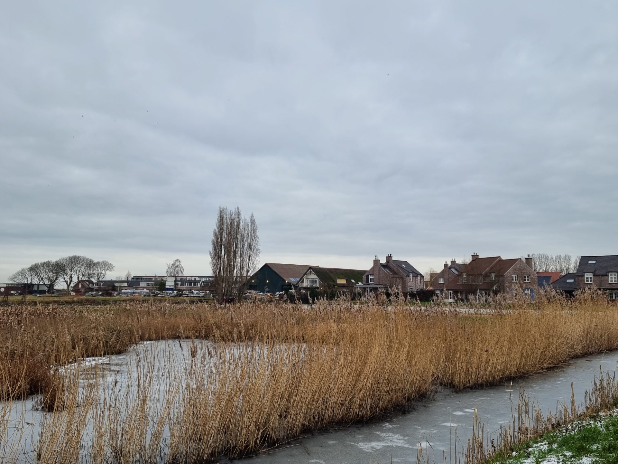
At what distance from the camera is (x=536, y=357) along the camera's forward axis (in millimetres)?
8619

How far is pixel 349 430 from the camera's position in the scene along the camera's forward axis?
5.44 m

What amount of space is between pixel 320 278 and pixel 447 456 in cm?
4872

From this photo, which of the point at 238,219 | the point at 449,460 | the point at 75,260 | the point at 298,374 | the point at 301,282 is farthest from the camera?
the point at 75,260

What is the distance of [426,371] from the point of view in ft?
22.7

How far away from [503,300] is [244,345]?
6.90 meters

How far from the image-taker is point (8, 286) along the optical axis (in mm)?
58808

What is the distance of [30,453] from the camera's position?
13.4 ft

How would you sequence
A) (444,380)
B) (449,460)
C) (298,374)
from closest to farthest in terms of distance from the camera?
(449,460), (298,374), (444,380)

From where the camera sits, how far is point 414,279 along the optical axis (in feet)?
186

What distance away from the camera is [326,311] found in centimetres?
933

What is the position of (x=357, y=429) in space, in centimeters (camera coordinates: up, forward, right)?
(-234, 550, 58)

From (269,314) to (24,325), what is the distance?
14.6ft

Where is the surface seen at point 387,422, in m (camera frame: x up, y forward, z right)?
(-2.37, 5.76, 0.98)

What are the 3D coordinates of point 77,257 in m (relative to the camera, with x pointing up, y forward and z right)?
(-3.78, 69.25, -34.10)

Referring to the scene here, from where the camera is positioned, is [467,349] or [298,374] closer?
[298,374]

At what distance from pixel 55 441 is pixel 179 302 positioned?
21349mm

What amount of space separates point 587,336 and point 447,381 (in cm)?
543

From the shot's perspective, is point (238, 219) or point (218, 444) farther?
point (238, 219)

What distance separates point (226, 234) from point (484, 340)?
87.8ft

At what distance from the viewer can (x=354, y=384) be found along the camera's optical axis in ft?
18.8

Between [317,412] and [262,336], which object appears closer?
[317,412]

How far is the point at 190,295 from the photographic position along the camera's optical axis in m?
51.2
